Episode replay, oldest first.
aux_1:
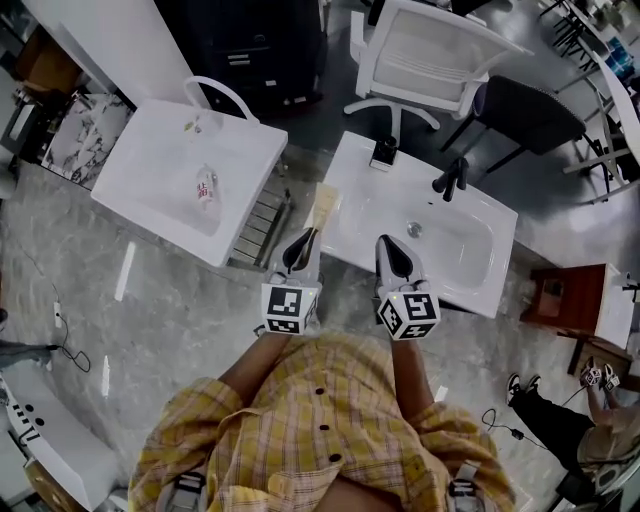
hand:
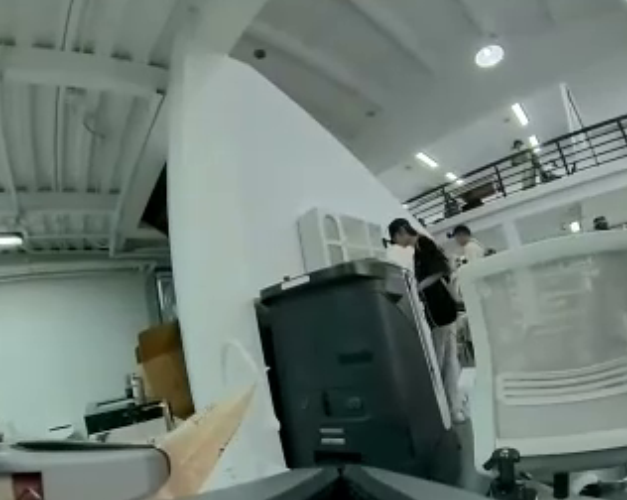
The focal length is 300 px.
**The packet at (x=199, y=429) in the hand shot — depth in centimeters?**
15.9

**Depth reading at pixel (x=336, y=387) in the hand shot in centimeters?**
93.7

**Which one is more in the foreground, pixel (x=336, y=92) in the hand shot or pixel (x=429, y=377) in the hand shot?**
pixel (x=429, y=377) in the hand shot

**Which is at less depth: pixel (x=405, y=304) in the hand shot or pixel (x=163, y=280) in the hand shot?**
pixel (x=405, y=304) in the hand shot

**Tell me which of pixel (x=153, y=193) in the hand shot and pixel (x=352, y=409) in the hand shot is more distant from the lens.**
pixel (x=153, y=193) in the hand shot

